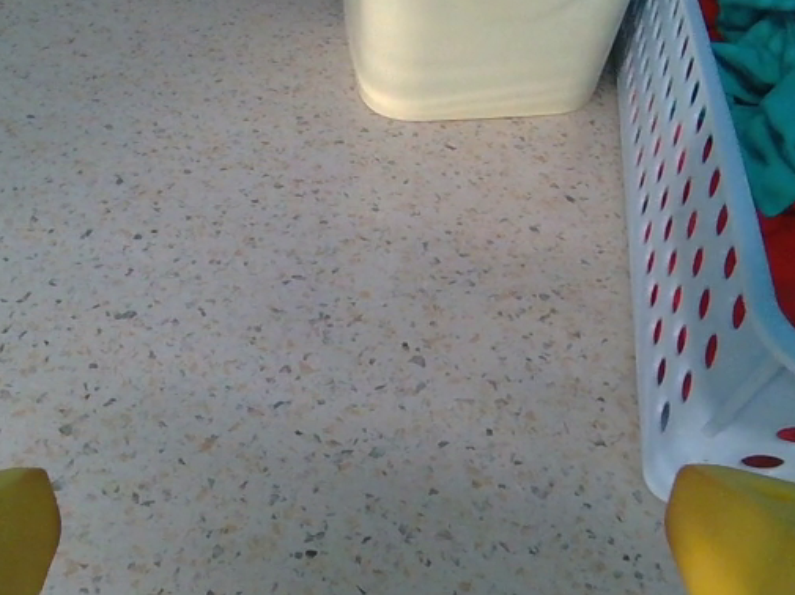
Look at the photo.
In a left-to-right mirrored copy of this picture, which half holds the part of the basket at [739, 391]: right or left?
left

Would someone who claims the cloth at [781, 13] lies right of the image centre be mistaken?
no

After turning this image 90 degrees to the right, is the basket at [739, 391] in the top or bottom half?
bottom

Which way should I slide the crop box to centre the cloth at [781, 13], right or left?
right

